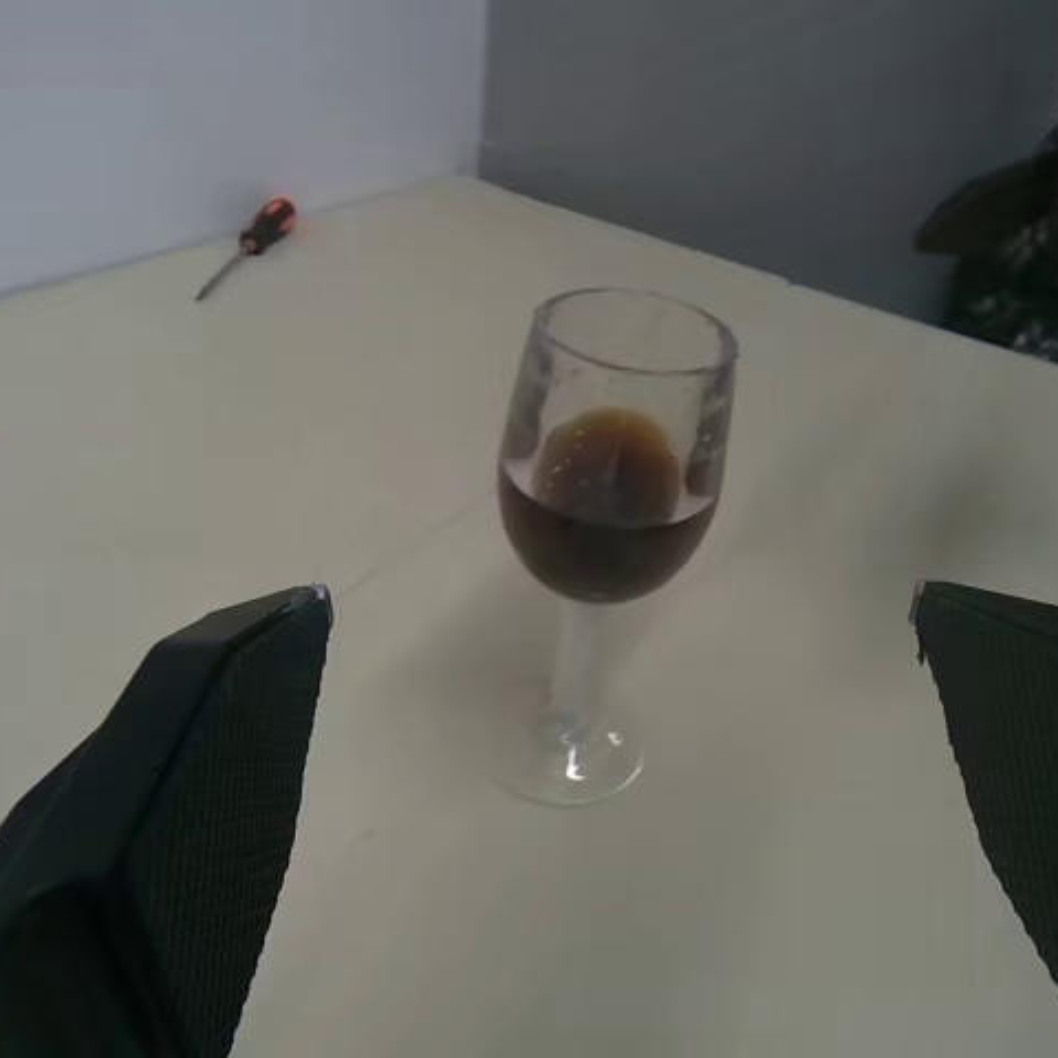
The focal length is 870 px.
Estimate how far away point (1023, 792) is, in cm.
8.1
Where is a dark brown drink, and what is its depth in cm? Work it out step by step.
Position in the image: (602, 523)
Edge pixels: (525, 565), (677, 459)
Apparent span = √((677 - 525)² + (565 - 459)²) = 185 px
Real span ≈ 5.8 cm
Depth = focal length · real span / apparent span = 870 · 5.8 / 185 = 27.3 cm
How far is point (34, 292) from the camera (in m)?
0.606
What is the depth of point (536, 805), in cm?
32.7
